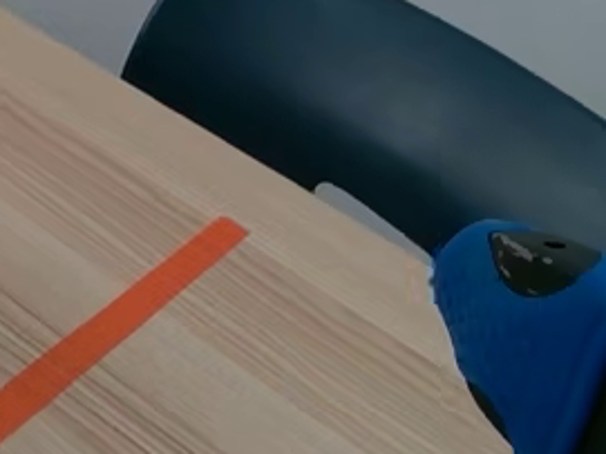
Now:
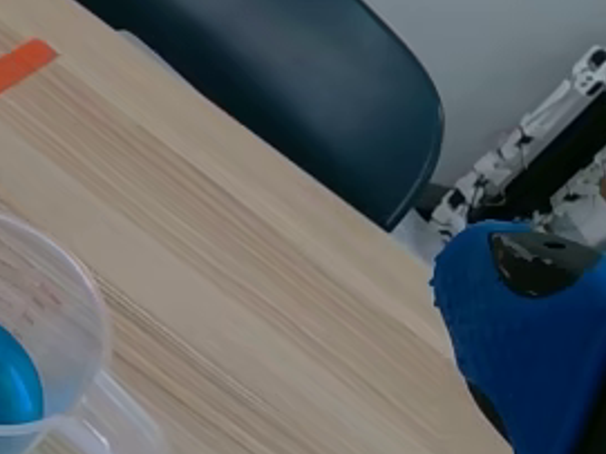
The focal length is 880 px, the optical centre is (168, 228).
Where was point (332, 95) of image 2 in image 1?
[585, 242]
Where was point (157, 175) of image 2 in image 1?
[374, 371]
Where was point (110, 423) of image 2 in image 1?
out of view
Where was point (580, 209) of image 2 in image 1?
out of view
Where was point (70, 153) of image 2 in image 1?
[267, 355]
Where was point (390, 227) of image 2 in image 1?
out of view
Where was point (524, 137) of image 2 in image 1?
out of view
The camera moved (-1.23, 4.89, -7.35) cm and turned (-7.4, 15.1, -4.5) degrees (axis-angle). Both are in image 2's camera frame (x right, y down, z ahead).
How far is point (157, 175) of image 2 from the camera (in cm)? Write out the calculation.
In image 1: (374, 371)
Lens distortion: small
Without the rotation = (374, 371) rotated by (7.4, -15.1, 4.5) degrees = (130, 260)
Shift in y = 260 - 175 = 85 px
Pixels from centre = 260 - 228 = 32 px
Depth = (focal length * move down - pixels from centre * move ahead) / shift = (880 * 4.89 - 32 * (-7.35)) / 85 = (4303.2 - (-235.2)) / 85 = 4538.4 / 85 = 53.4 cm
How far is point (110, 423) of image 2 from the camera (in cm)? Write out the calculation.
In image 1: out of view, so can't triangulate
Depth by eye: about 30.4 cm
